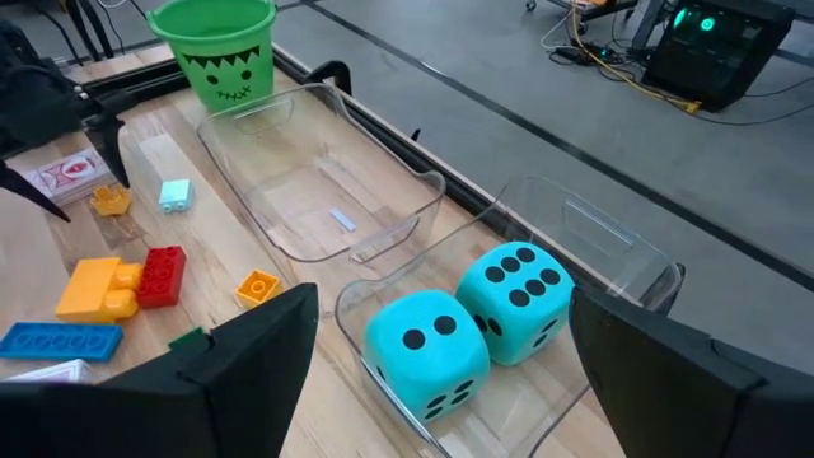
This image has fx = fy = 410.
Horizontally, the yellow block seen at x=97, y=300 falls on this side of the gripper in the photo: left
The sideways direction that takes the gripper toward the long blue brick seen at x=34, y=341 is left.
